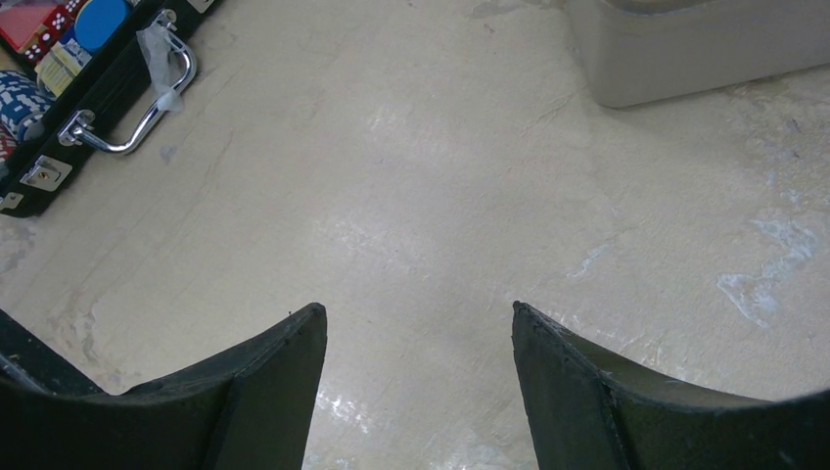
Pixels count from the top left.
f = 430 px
[request] side-to-side offset of the chrome latch at <50, 170> from fingertips
[reply] left 30.0 cm
[request] You're trying to reach the chrome handle. Move left or right?
[reply] left
[request] How much farther forward along the tool axis is the chrome handle than the fingertips?
[reply] 20.9 cm
